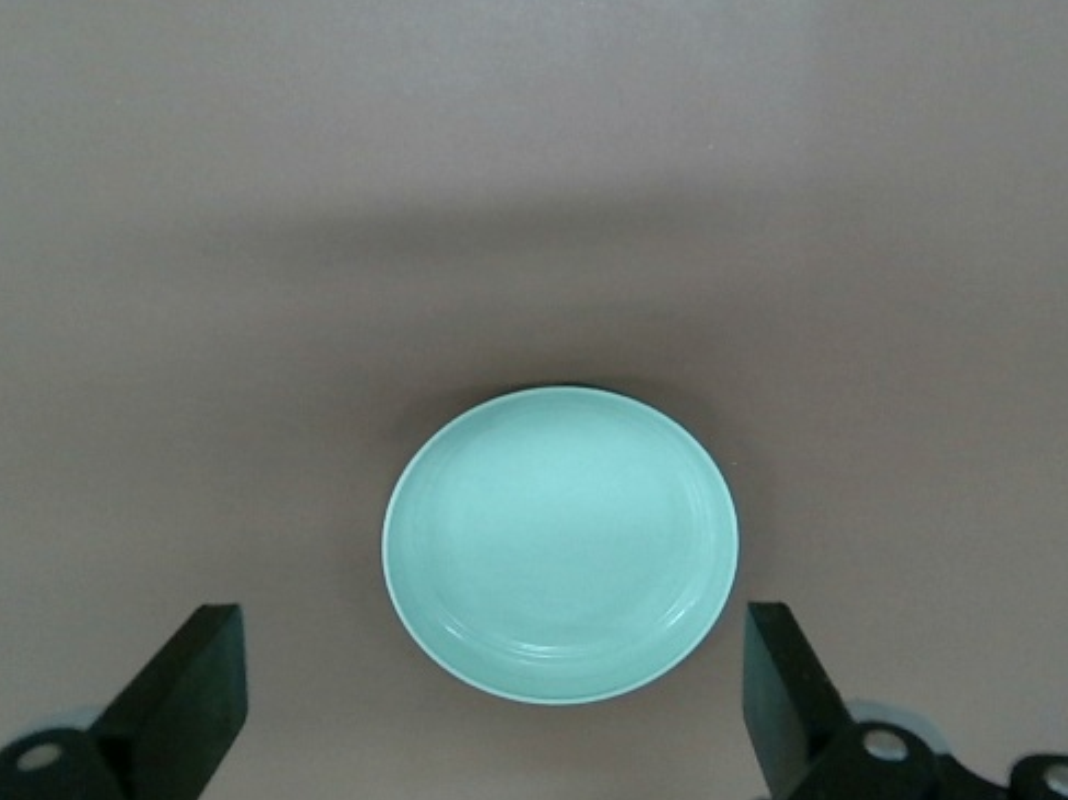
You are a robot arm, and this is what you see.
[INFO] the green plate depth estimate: 0.49 meters
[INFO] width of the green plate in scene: 0.20 meters
